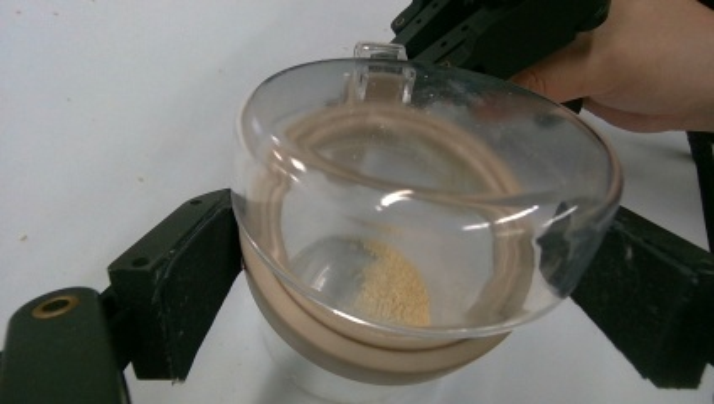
farther of the spot at 652,339 and the spot at 81,258 - The spot at 81,258.
depth difference (the spot at 664,69 farther than the spot at 179,241) - 8 cm.
the spot at 585,298 z distance from camera - 9 cm.
estimated depth of the spot at 644,283 - 7 cm.
the spot at 583,377 depth from viewpoint - 17 cm.
the spot at 644,283 to the spot at 81,258 dist - 21 cm.
